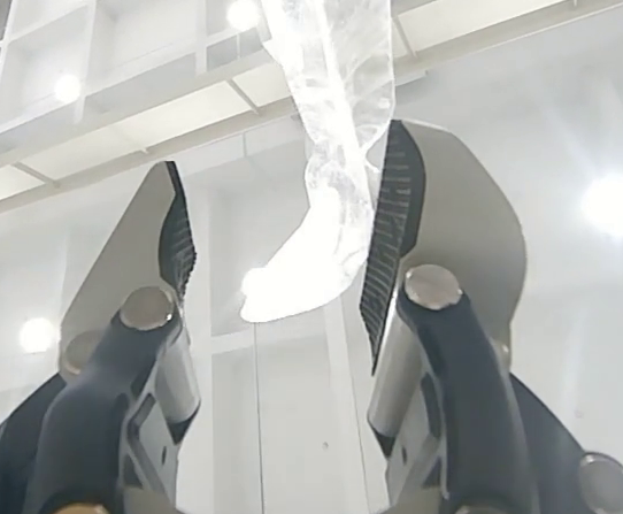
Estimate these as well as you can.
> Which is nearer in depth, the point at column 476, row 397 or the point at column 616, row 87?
The point at column 476, row 397.
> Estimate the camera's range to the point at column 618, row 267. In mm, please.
2908mm.
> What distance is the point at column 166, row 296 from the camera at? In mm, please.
93mm.
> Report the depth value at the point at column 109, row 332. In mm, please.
88mm.
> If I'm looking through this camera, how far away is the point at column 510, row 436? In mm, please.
75mm.
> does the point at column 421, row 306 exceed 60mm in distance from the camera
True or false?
True.
